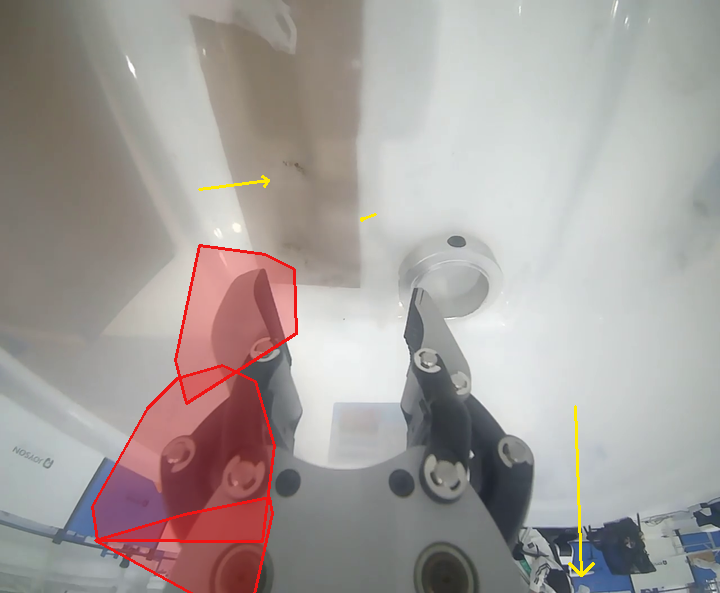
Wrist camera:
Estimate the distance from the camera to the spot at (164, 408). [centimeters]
12.4 cm
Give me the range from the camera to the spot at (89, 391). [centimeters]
9.1 cm
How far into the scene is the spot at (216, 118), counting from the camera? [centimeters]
10.5 cm
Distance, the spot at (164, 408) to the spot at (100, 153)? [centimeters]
11.5 cm
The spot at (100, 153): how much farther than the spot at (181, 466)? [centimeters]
3.8 cm
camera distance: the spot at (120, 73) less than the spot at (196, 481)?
no
